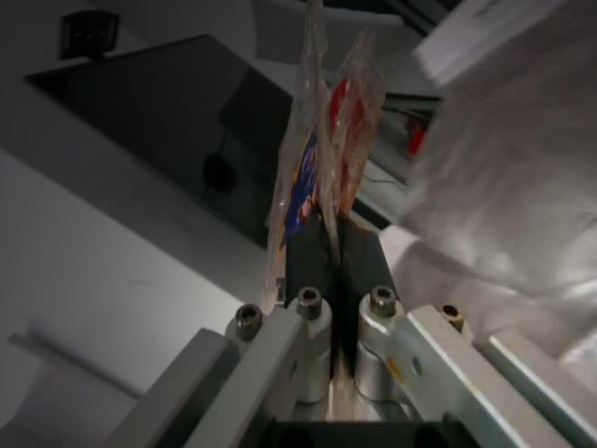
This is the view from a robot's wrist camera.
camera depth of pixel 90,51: 110.1 cm.
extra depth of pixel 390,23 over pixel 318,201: 127.6 cm.
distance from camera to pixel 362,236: 12.1 cm.
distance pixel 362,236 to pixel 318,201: 2.6 cm.
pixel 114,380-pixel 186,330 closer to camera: Pixel 186,330.
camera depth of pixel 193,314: 92.4 cm.
